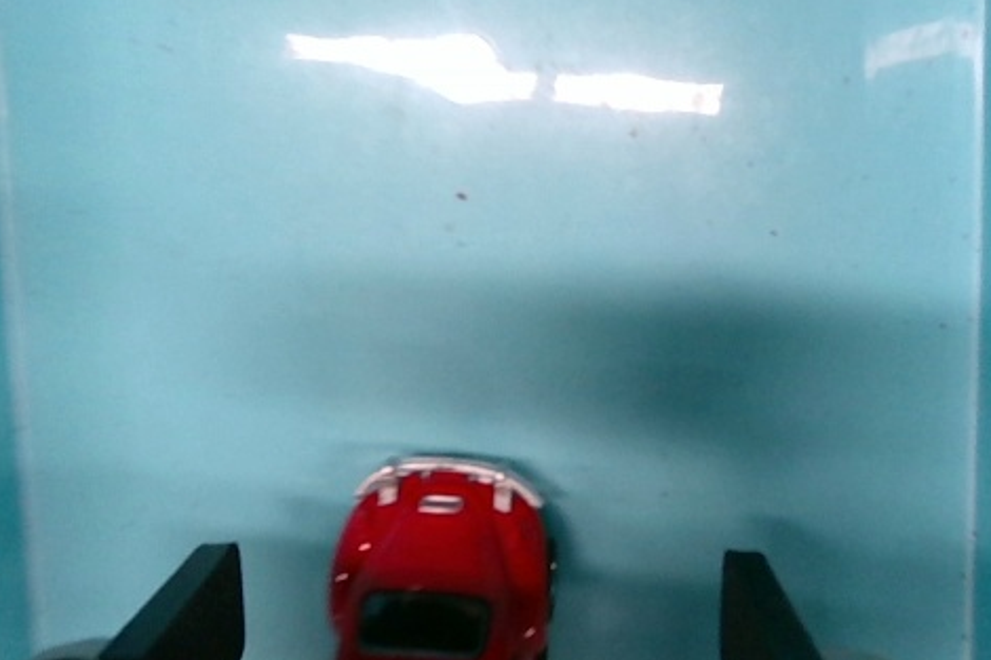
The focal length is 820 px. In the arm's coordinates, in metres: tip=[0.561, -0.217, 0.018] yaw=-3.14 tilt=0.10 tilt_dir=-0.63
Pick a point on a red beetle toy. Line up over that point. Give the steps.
Red beetle toy: at (437, 616)
Spot straight below the gripper: (489, 570)
Error right in the picture ≈ -0.008 m
Error up in the picture ≈ -0.004 m
Picture right, in the arm's axes = (cos(yaw), sin(yaw)) = (cos(-3.14), sin(-3.14)) = (-1.000, -0.002)
Picture up, in the arm's axes = (-sin(yaw), cos(yaw)) = (0.002, -1.000)
Move = error right * picture right + error up * picture up = -0.008 * (-1.000, -0.002) + (-0.004) * (0.002, -1.000) = (0.008, 0.004) m
New position = tip + move = (0.561, -0.217) + (0.008, 0.004) = (0.569, -0.213) m
Length of the move = sqrt(0.008^2 + 0.004^2) = 0.009 m
Lined up before moving (within 0.02 m)? 0.009 < 0.02, so yes
